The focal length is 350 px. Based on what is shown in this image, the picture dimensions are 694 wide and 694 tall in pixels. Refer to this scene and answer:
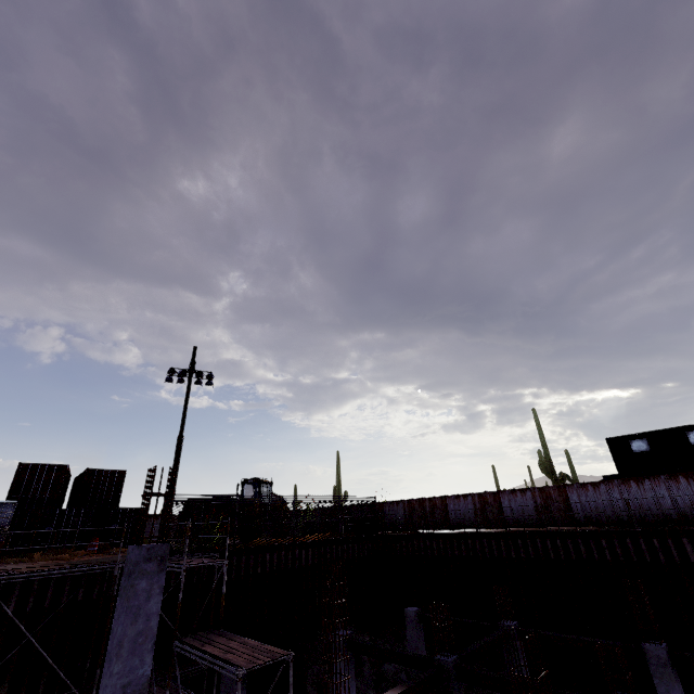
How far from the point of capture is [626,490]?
60.6 ft

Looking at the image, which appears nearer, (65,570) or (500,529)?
(65,570)

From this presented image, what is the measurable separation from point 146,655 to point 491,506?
22.0m

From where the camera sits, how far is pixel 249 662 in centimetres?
873

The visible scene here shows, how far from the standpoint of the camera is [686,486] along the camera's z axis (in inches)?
667

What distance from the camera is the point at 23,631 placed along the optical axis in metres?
12.3

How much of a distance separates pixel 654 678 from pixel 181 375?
24214 millimetres

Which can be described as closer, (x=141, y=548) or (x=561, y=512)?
(x=141, y=548)

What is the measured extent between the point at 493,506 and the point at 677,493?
9.39m

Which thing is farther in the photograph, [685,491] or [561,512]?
[561,512]

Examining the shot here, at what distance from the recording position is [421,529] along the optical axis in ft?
85.7

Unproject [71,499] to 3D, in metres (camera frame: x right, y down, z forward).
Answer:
(-20.79, 11.48, 26.14)

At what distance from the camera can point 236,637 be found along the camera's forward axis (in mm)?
10781

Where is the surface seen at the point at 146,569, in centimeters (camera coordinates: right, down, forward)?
(-381, 425, 661)

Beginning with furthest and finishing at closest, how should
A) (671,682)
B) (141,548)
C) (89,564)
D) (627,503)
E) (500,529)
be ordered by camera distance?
(500,529) → (627,503) → (89,564) → (671,682) → (141,548)

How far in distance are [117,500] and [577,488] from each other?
1178 inches

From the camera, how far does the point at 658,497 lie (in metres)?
15.9

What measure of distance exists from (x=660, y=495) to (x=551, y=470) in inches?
557

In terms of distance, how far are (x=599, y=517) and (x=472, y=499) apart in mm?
7318

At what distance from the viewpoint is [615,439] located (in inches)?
920

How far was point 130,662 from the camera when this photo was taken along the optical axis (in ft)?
19.7

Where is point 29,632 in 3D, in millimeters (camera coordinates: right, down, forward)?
(-11383, 10254, 12453)

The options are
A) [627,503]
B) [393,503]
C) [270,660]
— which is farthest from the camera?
[393,503]
